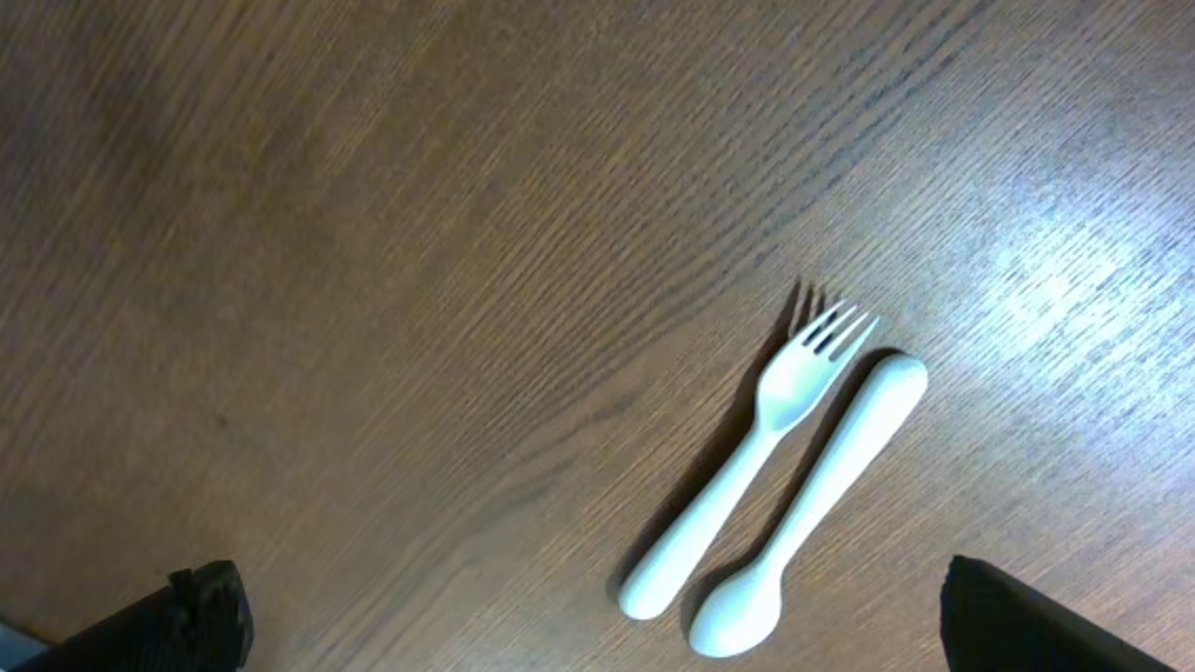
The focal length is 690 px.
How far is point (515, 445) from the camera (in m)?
0.272
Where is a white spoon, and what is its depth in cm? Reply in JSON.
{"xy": [740, 607], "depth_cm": 28.9}
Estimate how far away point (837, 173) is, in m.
0.234
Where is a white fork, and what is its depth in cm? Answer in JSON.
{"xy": [797, 380], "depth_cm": 25.4}
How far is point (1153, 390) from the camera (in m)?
0.262
